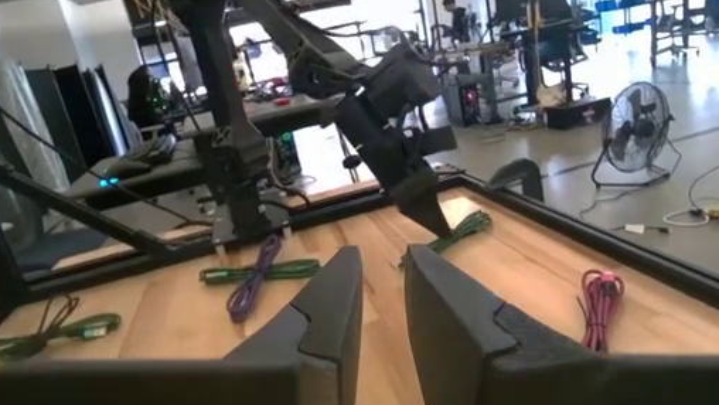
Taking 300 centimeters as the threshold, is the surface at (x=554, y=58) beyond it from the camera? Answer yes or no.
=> yes
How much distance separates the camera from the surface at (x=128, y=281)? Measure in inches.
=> about 26.8 inches
